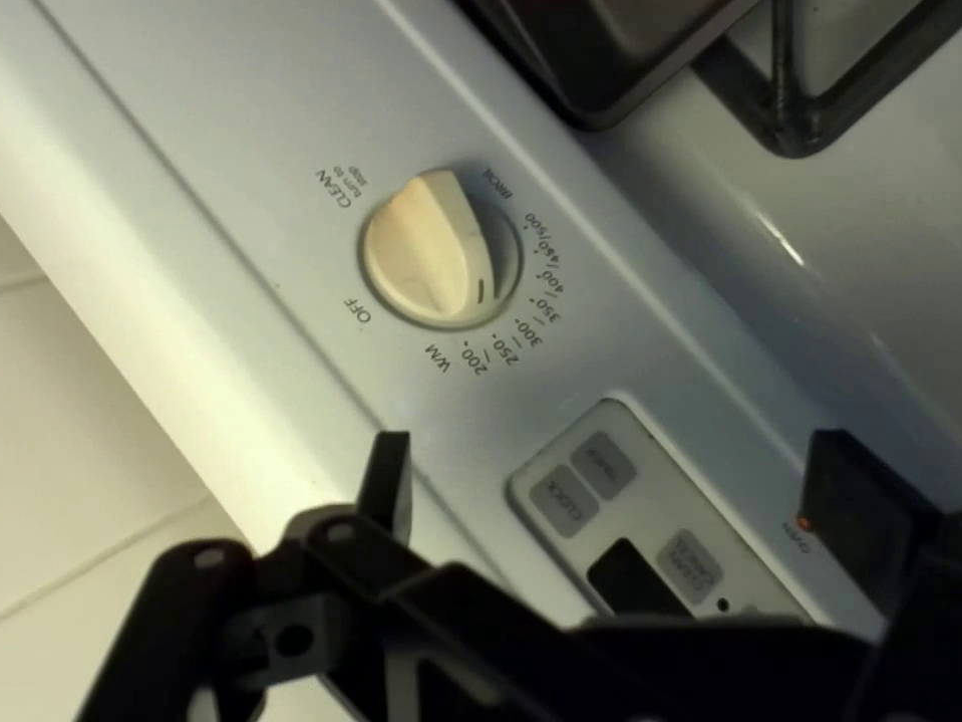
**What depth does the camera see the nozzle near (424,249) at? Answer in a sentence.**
The z-distance from the camera to the nozzle near (424,249) is 22.7 cm.

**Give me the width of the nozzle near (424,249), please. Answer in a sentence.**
The true width of the nozzle near (424,249) is 5.1 cm.

